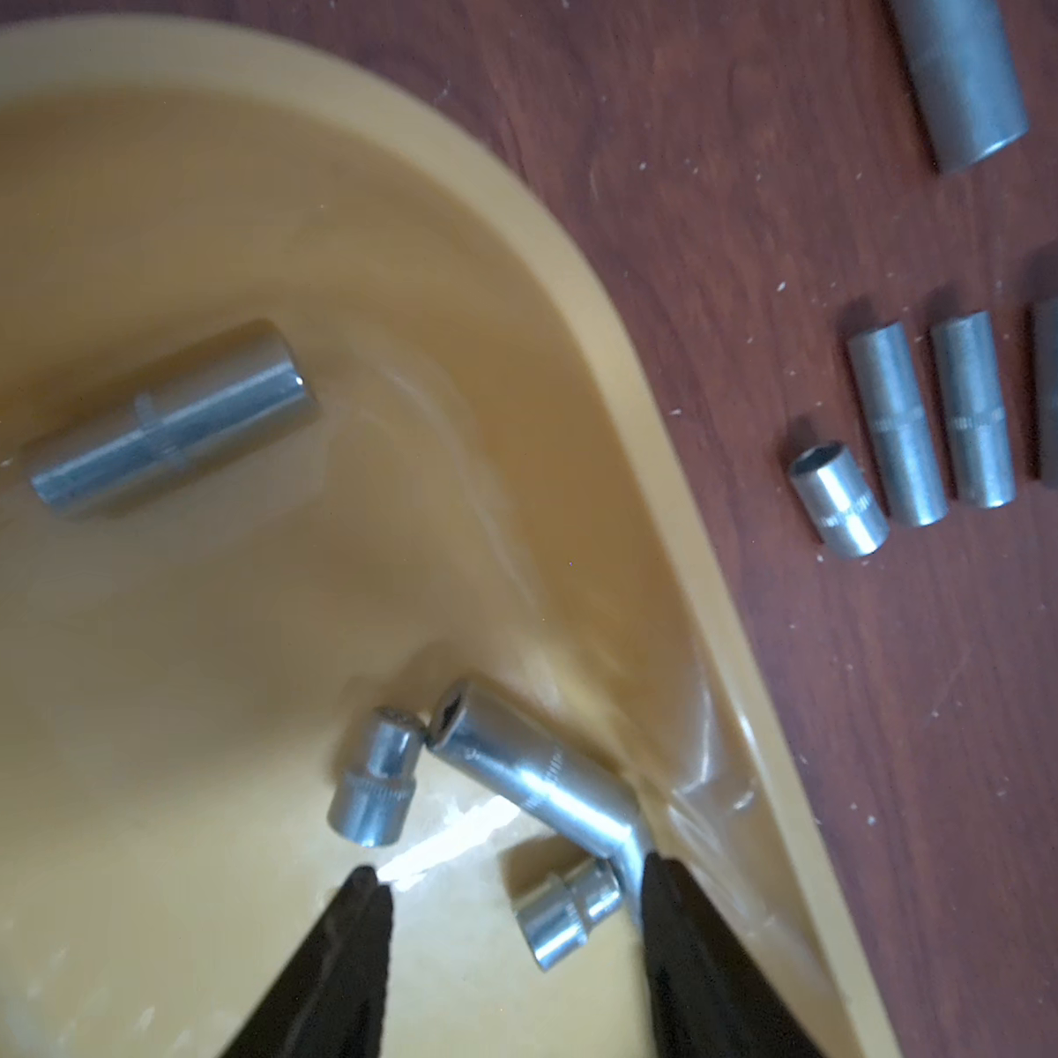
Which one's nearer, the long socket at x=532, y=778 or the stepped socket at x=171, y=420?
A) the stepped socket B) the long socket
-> A)
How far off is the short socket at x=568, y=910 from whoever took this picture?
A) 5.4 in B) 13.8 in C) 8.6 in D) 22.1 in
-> A)
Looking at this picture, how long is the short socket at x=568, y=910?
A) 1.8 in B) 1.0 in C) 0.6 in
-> B)
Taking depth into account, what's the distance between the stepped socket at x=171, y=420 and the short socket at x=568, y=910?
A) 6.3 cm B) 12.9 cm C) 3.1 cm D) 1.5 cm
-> B)
